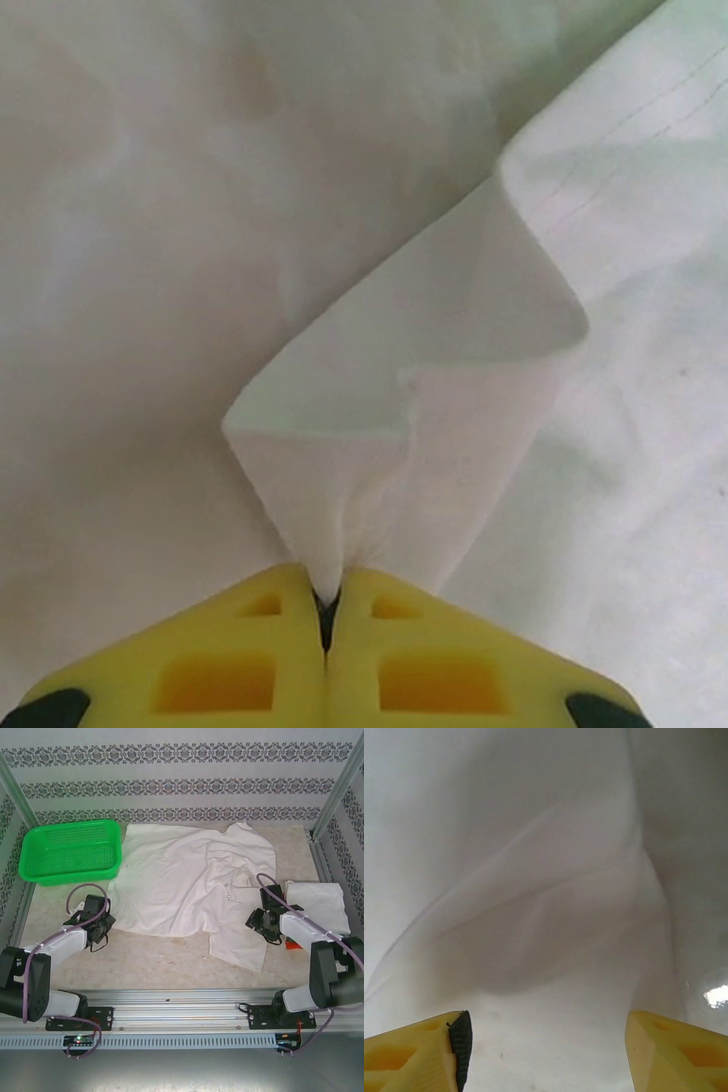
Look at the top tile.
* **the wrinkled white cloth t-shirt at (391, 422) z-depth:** 12.1 cm
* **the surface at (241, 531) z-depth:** 11.8 cm
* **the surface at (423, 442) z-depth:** 12.6 cm
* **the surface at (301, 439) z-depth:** 11.4 cm
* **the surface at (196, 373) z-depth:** 11.3 cm
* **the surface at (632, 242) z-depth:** 14.6 cm
